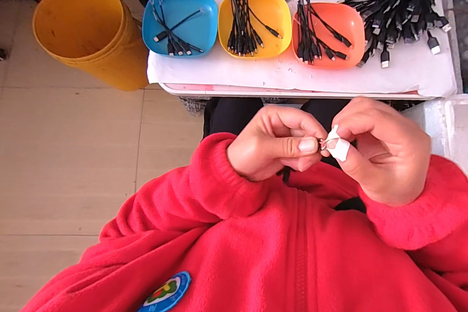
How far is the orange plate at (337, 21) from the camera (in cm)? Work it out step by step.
Edge pixels: (292, 35), (364, 35)
Real span ~ 14.3 cm
Span in pixels = 364 - 292 = 72 px
Focal length ~ 230 px
Depth = focal length * real span / span in pixels = 230 * 14.3 / 72 = 45.7 cm
